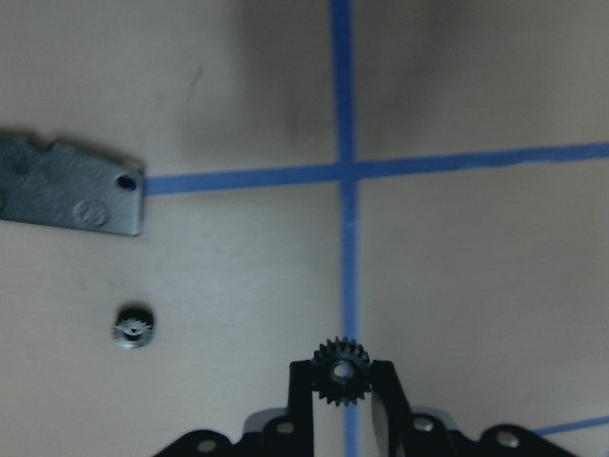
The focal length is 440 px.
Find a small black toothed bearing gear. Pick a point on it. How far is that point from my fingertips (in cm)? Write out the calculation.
Where the fingertips would meet: at (341, 388), depth ≈ 16.0 cm
Small black toothed bearing gear: at (341, 362), depth ≈ 15.2 cm
Ahead = object depth - fingertip depth = 15.2 - 16.0 = -0.8 cm
Right of the fingertips ≈ -0.1 cm
Down from the fingertips ≈ -1.2 cm
Straight-line distance = √(ahead² + right² + down²) = √((-0.8)² + (-0.1)² + (-1.2)²) = 1.4 cm
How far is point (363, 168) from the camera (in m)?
0.216
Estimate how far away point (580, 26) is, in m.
0.200
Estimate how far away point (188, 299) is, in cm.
23.5
